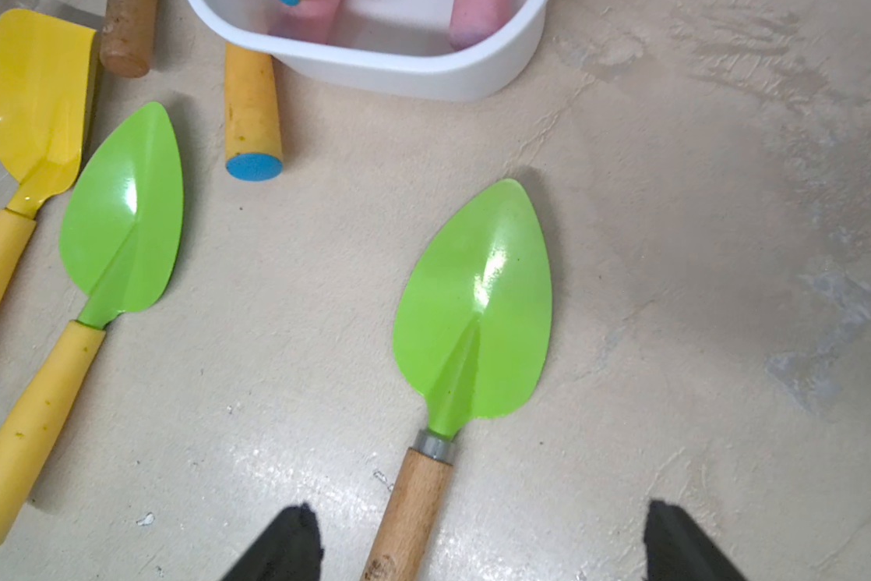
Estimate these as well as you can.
Tell me the gap between the fingertips and the green shovel at x=479, y=296. Give it in cm. Tell me briefly.

The green shovel at x=479, y=296 lies roughly 15.7 cm from the fingertips.

